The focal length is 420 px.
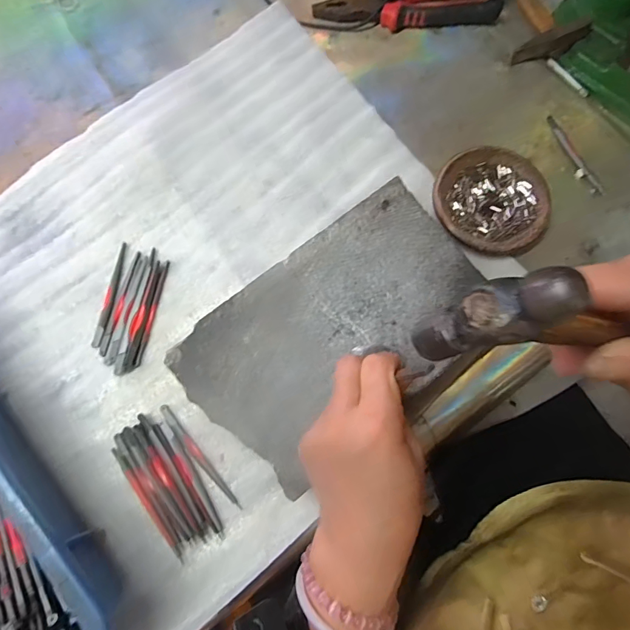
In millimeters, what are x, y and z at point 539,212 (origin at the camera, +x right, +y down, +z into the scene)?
(220, -100, 411)

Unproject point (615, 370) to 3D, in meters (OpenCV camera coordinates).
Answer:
(0.115, 0.021, 0.161)

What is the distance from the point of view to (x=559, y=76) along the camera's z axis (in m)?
0.480

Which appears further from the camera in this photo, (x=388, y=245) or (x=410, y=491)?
(x=388, y=245)

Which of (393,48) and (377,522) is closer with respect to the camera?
(377,522)

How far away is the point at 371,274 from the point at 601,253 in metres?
0.243

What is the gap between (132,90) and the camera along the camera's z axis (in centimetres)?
46.4

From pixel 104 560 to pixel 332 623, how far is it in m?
0.207

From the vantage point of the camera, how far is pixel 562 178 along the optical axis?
1.444 feet

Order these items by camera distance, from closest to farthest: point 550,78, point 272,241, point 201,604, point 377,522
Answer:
point 377,522
point 201,604
point 272,241
point 550,78

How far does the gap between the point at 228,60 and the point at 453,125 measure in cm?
25.7

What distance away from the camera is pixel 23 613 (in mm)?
268

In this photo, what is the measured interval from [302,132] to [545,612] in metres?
0.461

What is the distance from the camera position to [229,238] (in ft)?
1.357

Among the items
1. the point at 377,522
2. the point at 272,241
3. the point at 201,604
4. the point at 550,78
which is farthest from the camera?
the point at 550,78

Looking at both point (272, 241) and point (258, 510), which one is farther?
point (272, 241)

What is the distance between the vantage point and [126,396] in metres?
0.375

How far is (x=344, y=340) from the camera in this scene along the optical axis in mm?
330

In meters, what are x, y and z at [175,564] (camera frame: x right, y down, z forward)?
(-0.112, 0.199, 0.337)

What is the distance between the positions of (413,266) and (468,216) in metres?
0.111

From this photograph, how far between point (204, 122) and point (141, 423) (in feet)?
1.006

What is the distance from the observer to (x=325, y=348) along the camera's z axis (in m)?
0.329

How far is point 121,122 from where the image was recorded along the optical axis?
0.436 m
